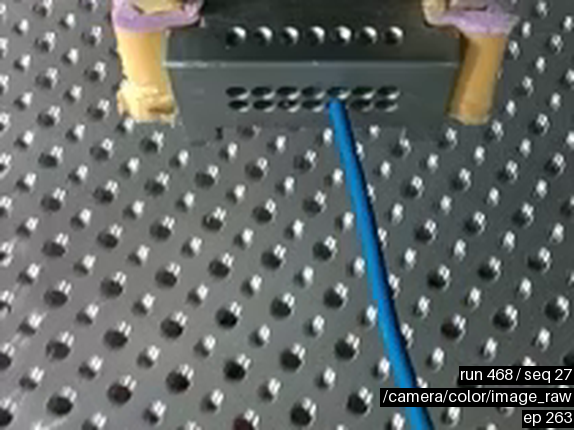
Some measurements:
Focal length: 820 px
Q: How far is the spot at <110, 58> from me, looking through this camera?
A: 359 millimetres.
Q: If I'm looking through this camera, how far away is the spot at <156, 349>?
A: 295 millimetres.
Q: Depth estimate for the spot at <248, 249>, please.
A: 314 millimetres.
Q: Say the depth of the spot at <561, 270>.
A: 308 millimetres.
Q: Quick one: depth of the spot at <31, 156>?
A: 335 millimetres.
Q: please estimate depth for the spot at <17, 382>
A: 290 millimetres.
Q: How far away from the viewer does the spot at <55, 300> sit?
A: 308 millimetres.
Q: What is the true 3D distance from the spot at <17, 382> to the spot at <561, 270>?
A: 202 millimetres.
